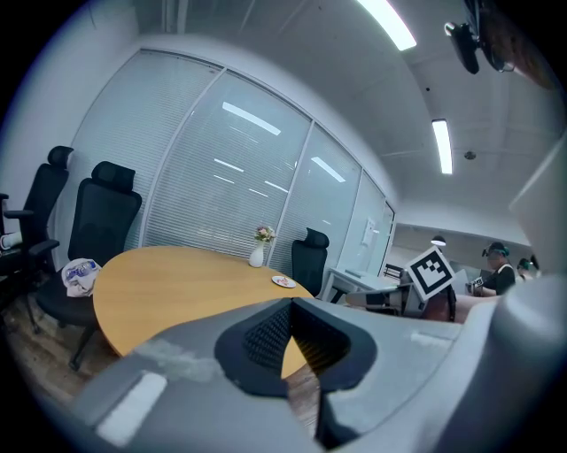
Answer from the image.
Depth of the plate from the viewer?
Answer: 0.79 metres.
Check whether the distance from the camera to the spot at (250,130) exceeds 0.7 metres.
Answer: Yes.
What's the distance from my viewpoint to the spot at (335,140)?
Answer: 1.46 metres.
